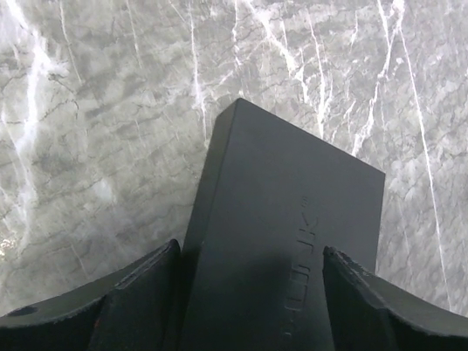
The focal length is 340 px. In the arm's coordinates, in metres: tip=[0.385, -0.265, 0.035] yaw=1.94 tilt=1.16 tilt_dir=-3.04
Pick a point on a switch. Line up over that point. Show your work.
Switch: pixel (282, 218)
Spot straight below the gripper: (249, 252)
Error right in the picture ≈ 0.012 m
Error up in the picture ≈ 0.015 m
Picture right, in the arm's axes = (cos(yaw), sin(yaw)) = (cos(1.94), sin(1.94)) = (-0.361, 0.933)
Picture up, in the arm's axes = (-sin(yaw), cos(yaw)) = (-0.933, -0.361)
Move = error right × picture right + error up × picture up = 0.012 × (-0.361, 0.933) + 0.015 × (-0.933, -0.361) = (-0.018, 0.006) m
Target = tip + move = (0.385, -0.265) + (-0.018, 0.006) = (0.367, -0.259) m
Length of the move = √((-0.018)² + 0.006²) = 0.019 m
Already lined up (within 0.02 m)? 0.019 < 0.02, so yes
